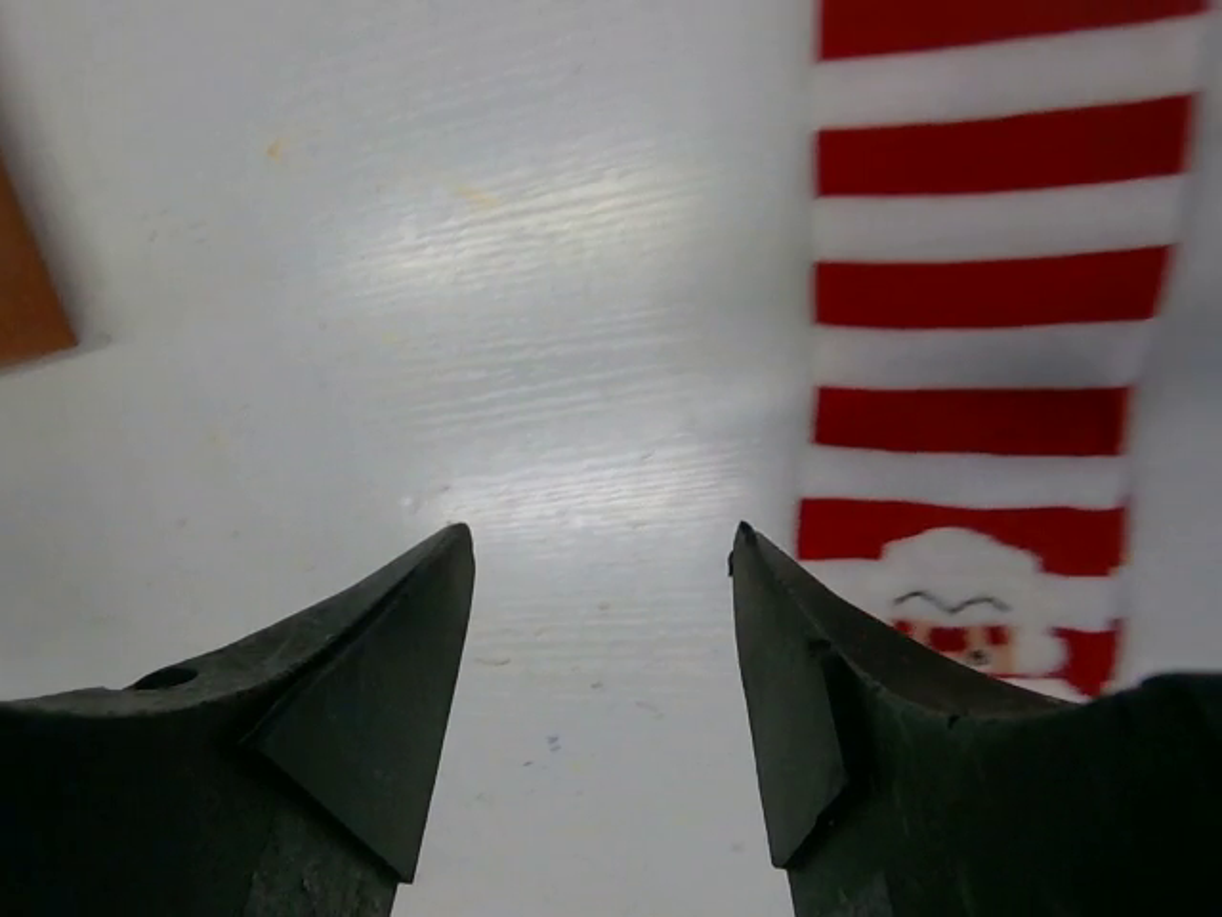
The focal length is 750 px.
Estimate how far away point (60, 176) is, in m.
0.26
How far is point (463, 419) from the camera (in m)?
0.24
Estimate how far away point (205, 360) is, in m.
0.27
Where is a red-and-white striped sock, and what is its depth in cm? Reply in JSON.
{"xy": [999, 151], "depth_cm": 17.9}
